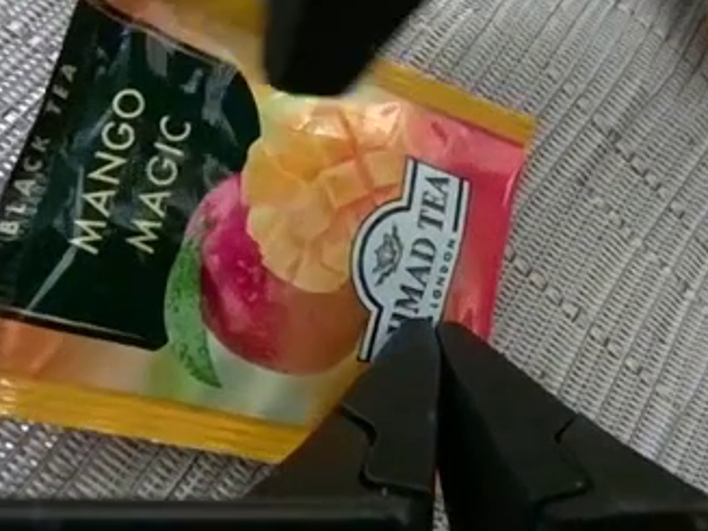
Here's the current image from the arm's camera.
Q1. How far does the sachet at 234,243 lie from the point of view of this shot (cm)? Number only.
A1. 8.6

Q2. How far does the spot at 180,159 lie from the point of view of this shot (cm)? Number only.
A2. 8.5

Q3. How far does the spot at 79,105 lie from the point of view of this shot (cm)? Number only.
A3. 8.3

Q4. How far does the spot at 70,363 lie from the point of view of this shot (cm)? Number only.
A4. 8.0

